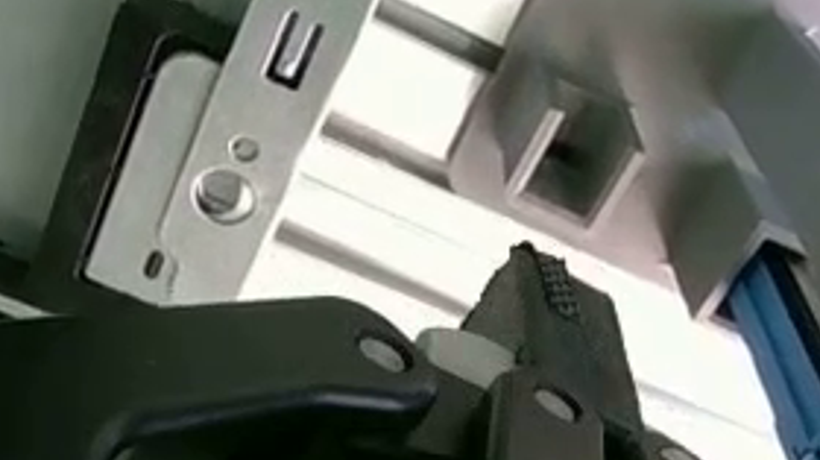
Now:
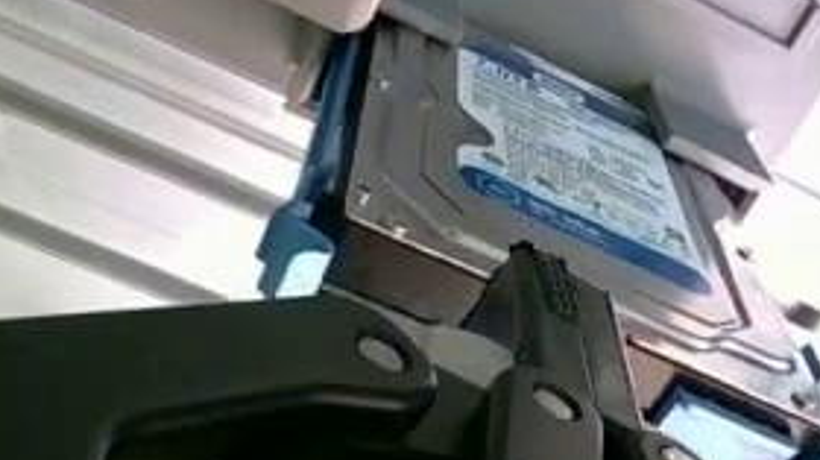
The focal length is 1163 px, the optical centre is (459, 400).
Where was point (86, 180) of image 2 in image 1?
hidden
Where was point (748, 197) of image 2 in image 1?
out of view
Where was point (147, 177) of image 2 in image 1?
hidden
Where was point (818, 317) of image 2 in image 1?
out of view
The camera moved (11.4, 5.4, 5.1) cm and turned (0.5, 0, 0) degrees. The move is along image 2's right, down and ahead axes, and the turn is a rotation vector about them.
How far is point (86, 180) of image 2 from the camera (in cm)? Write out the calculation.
Match in image 1: hidden, so can't triangulate
Depth ~ 35.2 cm
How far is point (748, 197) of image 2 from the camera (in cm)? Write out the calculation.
Match in image 1: out of view, so can't triangulate
Depth ~ 31.0 cm
